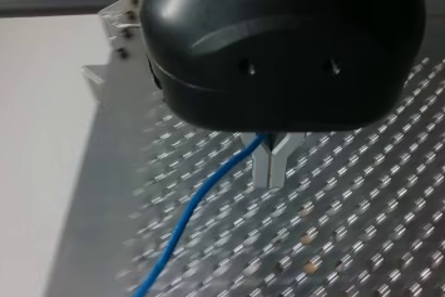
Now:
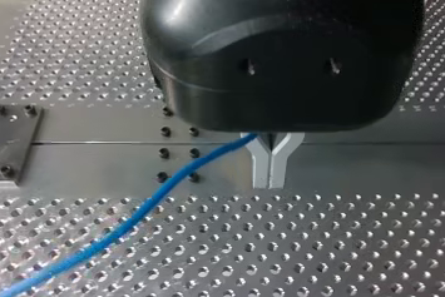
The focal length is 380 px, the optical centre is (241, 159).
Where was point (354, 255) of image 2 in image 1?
out of view
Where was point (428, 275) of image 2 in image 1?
out of view
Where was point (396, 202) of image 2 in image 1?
out of view
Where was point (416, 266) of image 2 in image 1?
out of view
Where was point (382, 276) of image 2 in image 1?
out of view
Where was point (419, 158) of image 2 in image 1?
out of view
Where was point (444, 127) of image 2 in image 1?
out of view
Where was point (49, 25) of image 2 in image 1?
out of view
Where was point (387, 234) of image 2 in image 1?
out of view
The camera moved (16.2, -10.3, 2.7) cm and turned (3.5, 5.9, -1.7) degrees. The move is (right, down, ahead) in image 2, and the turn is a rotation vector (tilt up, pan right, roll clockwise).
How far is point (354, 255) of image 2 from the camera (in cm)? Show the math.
Match in image 1: out of view, so can't triangulate
Depth by eye ~ 33.5 cm
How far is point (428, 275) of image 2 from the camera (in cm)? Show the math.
Match in image 1: out of view, so can't triangulate
Depth by eye ~ 32.9 cm
